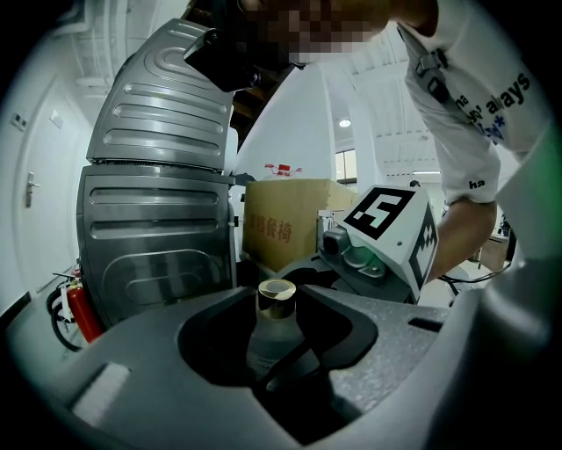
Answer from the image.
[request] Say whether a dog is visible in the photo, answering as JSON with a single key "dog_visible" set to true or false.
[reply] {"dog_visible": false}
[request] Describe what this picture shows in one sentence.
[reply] A wide-angle view from a gripper shows a clear container with a gold-coloured top between dark gripper fingers, with a person in a white shirt leaning over, a cardboard box and large grey ribbed panels behind.
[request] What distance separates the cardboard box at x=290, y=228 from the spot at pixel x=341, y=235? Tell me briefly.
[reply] Roughly 16.3 inches.
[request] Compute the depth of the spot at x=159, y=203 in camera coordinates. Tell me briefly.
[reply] Maybe 11.1 inches.
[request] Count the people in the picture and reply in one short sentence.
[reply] There is one person in the picture.
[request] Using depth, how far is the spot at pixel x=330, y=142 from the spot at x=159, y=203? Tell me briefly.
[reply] 44.2 inches
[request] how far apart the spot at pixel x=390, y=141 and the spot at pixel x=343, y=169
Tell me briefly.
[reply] Around 100.7 inches, point to point.
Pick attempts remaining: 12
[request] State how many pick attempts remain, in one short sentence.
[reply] There are 12 pick attempts remaining.
